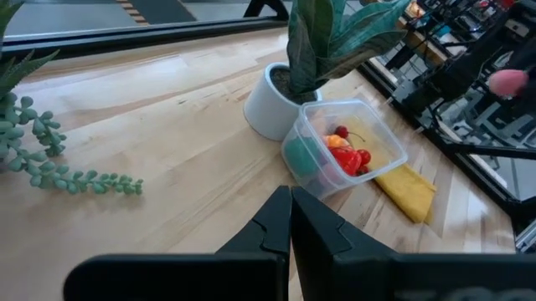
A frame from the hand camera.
Please say if the red tomato-like fruit at (347, 157) is on the left or right of the tool.
=> right
In the approach direction, what's the distance between the fingertips and the white pot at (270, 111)? I need it in inches.
=> 10.8 inches
How far across, left or right, is the white pot from the jaws? I need it in inches.
=> left: 0.4 inches
